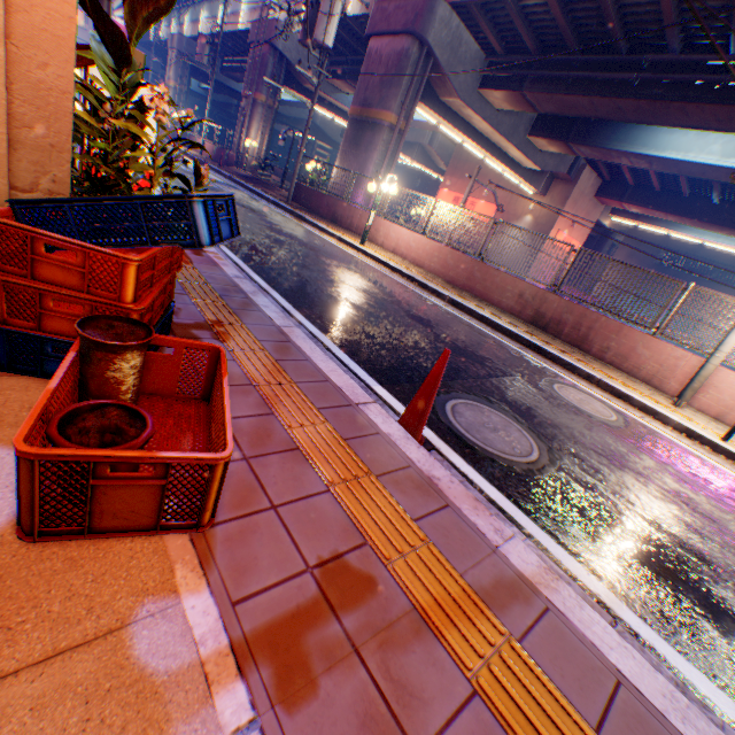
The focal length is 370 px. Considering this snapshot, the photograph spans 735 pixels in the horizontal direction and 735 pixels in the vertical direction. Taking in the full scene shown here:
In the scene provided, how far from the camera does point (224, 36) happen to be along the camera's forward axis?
3188 centimetres

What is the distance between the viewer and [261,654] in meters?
1.21

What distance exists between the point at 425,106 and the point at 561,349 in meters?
15.7

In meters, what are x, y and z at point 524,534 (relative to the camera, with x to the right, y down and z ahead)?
(1.10, 1.17, 2.57)

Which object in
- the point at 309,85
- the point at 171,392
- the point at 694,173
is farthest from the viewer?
the point at 309,85

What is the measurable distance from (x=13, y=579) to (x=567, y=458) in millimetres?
4296

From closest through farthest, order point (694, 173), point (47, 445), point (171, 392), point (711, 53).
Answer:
1. point (47, 445)
2. point (171, 392)
3. point (711, 53)
4. point (694, 173)

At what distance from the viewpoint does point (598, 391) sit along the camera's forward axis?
23.5ft

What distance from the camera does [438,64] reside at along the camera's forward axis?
15945 millimetres

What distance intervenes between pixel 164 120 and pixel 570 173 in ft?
101

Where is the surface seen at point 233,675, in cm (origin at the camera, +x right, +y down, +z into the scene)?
(-41, 95, 114)

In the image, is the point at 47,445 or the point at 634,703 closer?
the point at 47,445

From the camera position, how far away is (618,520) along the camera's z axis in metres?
3.18

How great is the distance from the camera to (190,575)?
1346mm

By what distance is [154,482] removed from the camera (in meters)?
1.31

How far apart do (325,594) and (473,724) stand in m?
0.65

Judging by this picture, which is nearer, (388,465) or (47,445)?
(47,445)

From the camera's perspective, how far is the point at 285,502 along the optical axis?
1.80m

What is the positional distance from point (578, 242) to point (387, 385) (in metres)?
34.2

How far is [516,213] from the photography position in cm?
2966

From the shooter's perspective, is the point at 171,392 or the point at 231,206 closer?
the point at 171,392

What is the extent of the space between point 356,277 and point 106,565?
7.92 meters

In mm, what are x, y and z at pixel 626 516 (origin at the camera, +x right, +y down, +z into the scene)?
(2326, 1336, 3301)
